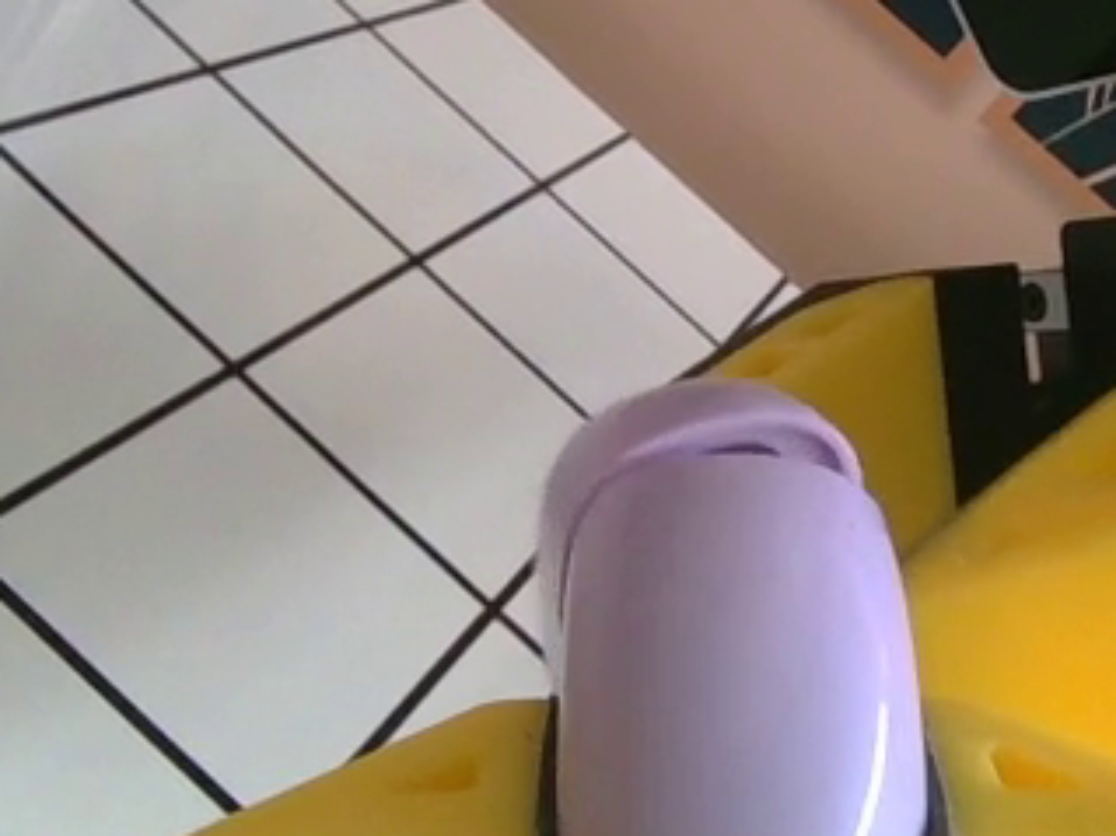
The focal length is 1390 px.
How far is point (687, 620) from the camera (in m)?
0.071
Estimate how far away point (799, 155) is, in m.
0.693
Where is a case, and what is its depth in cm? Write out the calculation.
Pixel: (732, 753)
Edge pixels: (556, 751), (920, 739)
Span in the image = √((920 − 556)² + (751 − 739)²) = 364 px
Real span ≈ 1.8 cm
Distance = focal length × real span ÷ span in the image = 1390 × 1.8 ÷ 364 = 6.9 cm
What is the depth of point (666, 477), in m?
0.078
